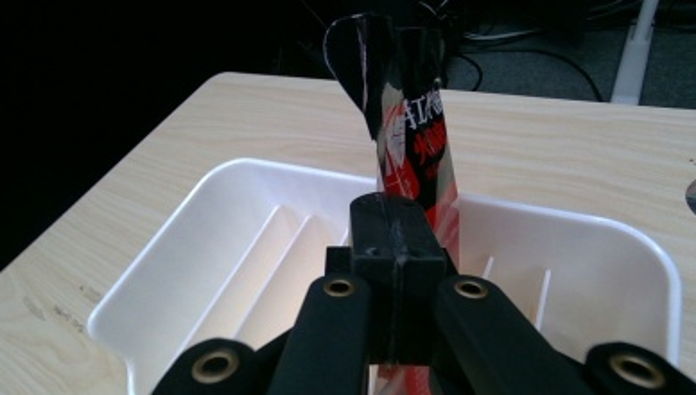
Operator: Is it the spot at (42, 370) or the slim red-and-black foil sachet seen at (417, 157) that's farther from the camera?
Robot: The spot at (42, 370).
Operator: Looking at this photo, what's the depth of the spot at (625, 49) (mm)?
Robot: 1198 millimetres.
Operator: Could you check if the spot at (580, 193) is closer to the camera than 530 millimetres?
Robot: Yes.
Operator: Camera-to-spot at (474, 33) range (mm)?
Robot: 1494 millimetres.
